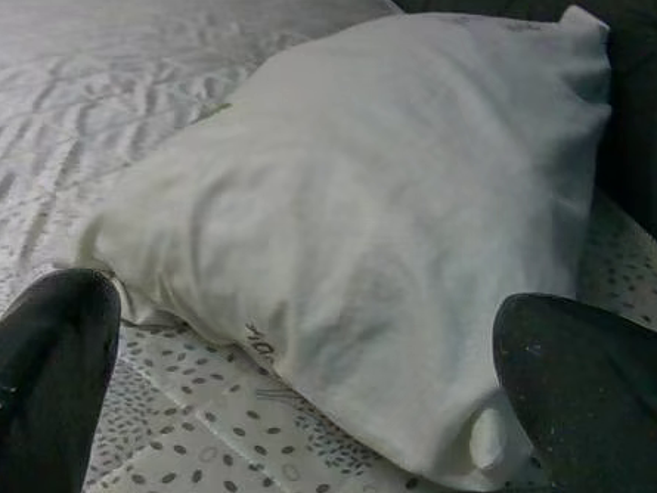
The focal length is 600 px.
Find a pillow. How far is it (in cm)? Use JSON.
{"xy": [387, 225], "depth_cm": 31.9}
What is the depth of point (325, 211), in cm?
33.7
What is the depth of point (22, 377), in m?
0.067
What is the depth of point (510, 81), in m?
0.449
